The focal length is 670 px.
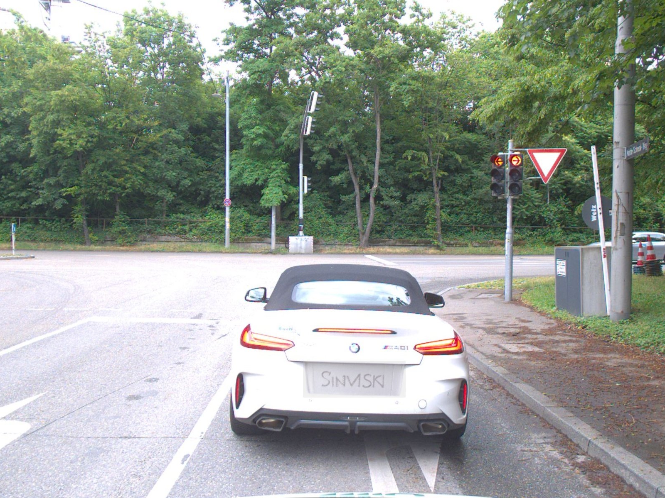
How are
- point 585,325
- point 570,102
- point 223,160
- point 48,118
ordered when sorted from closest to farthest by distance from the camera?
point 585,325 → point 570,102 → point 48,118 → point 223,160

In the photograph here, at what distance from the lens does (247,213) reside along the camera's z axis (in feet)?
136

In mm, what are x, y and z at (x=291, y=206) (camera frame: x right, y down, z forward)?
(-2694, -2675, 43629)

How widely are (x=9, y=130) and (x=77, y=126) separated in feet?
20.6

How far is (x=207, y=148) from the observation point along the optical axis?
46516 millimetres

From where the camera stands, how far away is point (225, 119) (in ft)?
149

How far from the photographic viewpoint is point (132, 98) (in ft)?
123

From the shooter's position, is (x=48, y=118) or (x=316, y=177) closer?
(x=48, y=118)

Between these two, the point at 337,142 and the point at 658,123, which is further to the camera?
the point at 337,142

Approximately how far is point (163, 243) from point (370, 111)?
52.2 ft

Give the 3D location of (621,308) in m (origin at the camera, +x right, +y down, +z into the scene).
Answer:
(4.75, 0.94, 11.02)

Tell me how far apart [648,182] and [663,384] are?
9814 mm

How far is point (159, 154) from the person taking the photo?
39.7m

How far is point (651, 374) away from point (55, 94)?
34.2 metres

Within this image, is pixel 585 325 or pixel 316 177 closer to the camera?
pixel 585 325

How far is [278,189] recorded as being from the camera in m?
39.6

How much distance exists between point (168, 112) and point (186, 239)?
794 cm

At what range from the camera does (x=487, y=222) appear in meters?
41.5

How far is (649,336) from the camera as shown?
31.7ft

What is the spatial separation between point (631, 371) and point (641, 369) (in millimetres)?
160

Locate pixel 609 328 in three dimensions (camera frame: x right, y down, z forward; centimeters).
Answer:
(429, 117, 1036)

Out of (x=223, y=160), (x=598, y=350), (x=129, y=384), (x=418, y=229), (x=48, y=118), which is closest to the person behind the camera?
(x=129, y=384)

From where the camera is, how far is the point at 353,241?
4076 cm
